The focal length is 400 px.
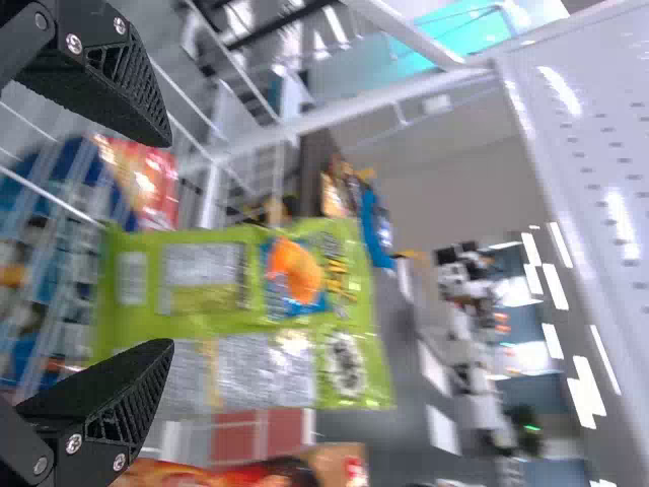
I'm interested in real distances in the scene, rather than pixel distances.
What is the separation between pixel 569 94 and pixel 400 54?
6.855 feet

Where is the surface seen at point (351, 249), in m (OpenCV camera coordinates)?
(0.019, 0.007, 0.348)

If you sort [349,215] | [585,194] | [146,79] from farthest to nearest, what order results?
[349,215], [585,194], [146,79]

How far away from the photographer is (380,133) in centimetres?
193.1

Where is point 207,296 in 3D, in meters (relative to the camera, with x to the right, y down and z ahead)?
(-0.091, 0.042, 0.300)

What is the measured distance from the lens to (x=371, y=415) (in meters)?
3.37

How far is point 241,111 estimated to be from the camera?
7.683ft

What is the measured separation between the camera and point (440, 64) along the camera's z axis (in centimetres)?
40.1

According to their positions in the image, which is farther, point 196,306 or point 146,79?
point 196,306

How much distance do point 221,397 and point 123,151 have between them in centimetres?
27.2

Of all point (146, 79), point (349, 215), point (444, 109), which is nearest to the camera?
point (146, 79)

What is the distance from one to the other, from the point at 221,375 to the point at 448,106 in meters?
1.86

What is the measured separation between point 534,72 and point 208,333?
362 millimetres

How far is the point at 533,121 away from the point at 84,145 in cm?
41.8

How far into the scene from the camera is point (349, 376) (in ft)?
1.00

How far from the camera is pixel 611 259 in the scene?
0.861 ft

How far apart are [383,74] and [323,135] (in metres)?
0.93

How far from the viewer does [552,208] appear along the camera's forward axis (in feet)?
0.97

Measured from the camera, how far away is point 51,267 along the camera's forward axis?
1.169 feet

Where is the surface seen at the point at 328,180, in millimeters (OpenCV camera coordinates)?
(-3, -204, 1333)

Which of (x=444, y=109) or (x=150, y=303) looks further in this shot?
(x=444, y=109)

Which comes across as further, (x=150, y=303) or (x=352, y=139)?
(x=352, y=139)

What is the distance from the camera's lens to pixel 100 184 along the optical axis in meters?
0.38
